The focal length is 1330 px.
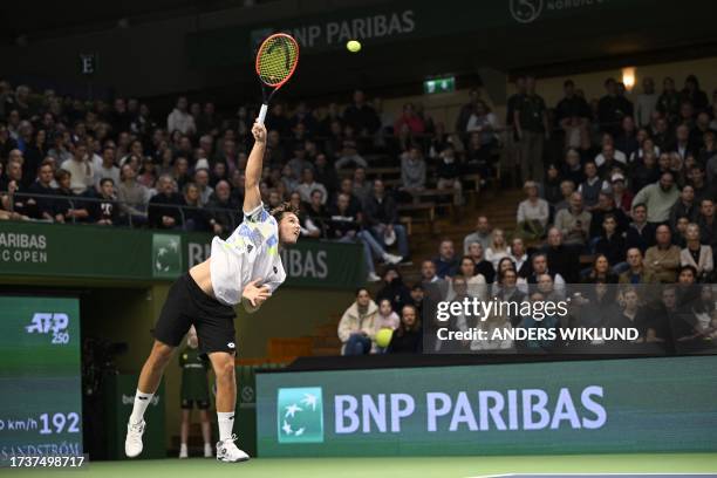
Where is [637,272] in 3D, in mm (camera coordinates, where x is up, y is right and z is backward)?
(-458, 3835, -18234)

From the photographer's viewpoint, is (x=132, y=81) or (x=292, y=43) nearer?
(x=292, y=43)

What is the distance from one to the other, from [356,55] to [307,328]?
7.08m

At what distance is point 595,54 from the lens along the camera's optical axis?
28.1m

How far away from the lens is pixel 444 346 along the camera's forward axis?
1620 centimetres

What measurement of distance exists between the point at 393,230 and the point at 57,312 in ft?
27.2

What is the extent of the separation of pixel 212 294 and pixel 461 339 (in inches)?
239

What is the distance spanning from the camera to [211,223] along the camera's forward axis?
2227cm

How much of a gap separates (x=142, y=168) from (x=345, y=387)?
8.39 m

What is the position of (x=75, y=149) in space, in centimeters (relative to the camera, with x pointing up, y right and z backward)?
(145, -459, -2153)

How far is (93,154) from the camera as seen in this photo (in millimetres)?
22750

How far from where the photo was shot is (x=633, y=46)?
27297 mm

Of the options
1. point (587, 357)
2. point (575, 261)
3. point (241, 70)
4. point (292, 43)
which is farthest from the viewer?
point (241, 70)

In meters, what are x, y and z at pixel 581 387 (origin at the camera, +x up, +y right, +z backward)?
(-1.75, 2.63, -15.65)

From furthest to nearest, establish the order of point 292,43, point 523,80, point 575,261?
point 523,80, point 575,261, point 292,43

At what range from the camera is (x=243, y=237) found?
33.9ft

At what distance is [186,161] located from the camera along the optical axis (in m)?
23.8

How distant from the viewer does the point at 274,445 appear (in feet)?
56.5

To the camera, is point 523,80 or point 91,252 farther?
point 523,80

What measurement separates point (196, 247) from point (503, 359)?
7776 millimetres

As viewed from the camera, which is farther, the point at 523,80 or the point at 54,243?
the point at 523,80

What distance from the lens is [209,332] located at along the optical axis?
10.5 metres

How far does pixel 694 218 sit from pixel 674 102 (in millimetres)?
4497
